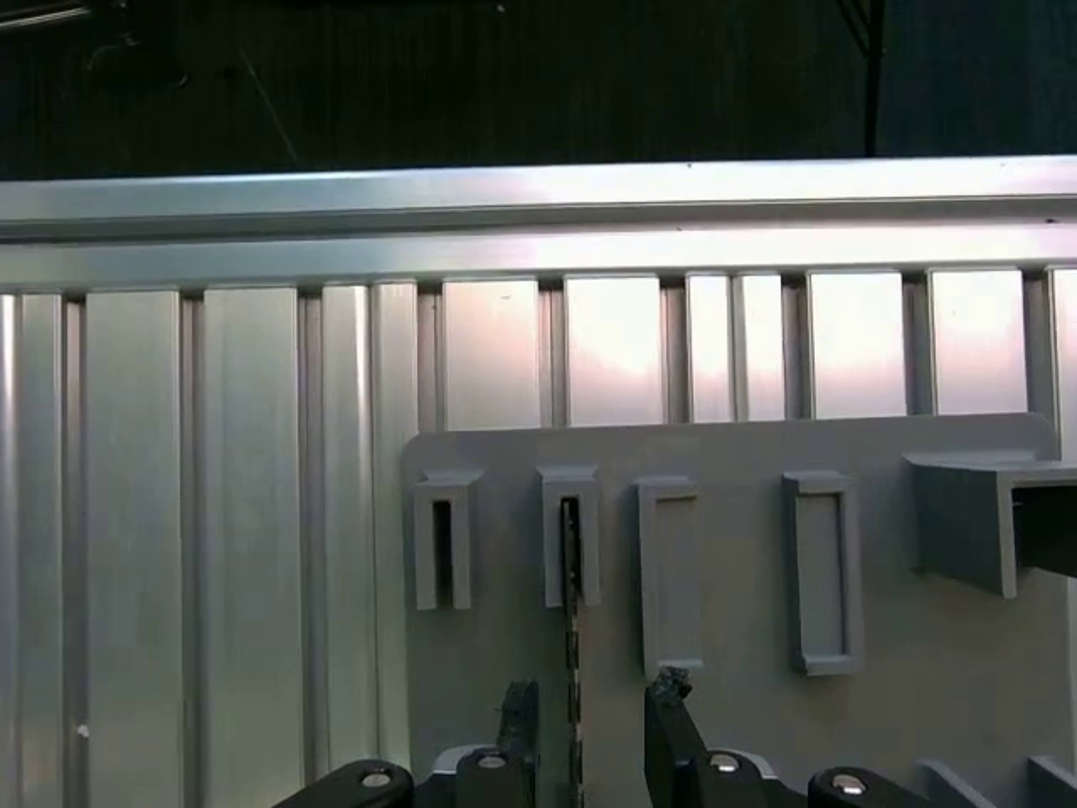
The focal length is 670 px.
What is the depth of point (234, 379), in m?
0.219
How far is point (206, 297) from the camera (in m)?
0.219
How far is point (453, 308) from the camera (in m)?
0.218
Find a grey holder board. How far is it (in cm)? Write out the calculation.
Location: (948, 647)
Endpoints: (407, 630), (1065, 609)
Span in the image = √((1065 − 407)² + (630 − 609)²) = 658 px
Real span ≈ 20.9 cm
Distance = focal length × real span / span in the image = 670 × 20.9 / 658 = 21.3 cm
